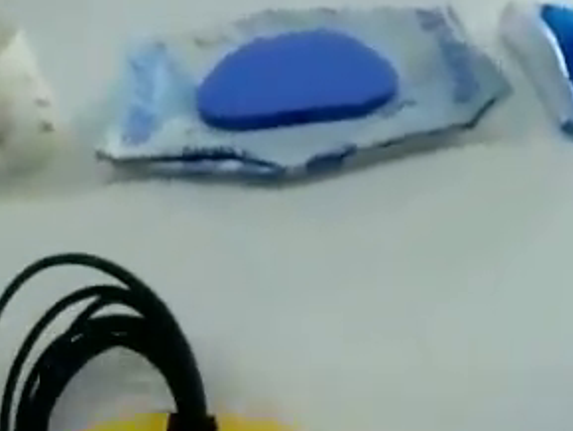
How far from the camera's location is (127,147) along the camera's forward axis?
20.7 centimetres

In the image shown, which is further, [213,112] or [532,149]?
[213,112]

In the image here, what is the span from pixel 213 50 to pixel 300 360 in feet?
0.641

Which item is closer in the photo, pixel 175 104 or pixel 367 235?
pixel 367 235

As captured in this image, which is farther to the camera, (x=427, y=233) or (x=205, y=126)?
(x=205, y=126)

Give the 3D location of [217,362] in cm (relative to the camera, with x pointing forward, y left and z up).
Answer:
(15.3, 2.5, -5.6)

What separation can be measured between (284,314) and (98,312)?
0.266 feet

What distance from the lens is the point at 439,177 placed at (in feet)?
0.605

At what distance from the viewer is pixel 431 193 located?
181 millimetres

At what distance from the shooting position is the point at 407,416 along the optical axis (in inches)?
5.21

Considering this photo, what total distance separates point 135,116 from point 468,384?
20.8cm

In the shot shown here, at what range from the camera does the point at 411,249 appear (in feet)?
0.551

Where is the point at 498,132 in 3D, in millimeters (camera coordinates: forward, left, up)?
(194, -111, 42)

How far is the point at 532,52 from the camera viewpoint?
224mm

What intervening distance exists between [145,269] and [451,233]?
0.135 m

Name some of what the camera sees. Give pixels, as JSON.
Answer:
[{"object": "coiled black cable", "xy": [68, 358]}]

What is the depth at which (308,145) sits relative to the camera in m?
0.202

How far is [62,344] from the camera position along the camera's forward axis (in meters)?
0.148
